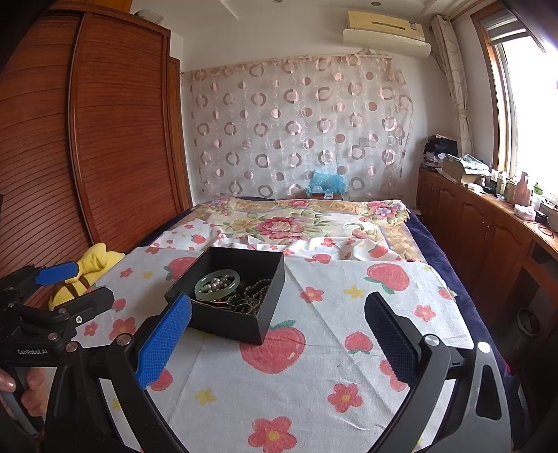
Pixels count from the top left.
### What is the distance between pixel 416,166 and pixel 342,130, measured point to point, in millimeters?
Roughly 844 mm in a straight line.

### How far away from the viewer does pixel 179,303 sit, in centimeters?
Close to 9.6 cm.

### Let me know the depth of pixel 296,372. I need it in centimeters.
Its depth is about 19.8 cm.

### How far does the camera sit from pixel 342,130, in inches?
Close to 71.1 in.

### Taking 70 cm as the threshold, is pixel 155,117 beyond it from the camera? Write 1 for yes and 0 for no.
1

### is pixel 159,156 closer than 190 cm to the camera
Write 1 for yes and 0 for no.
1

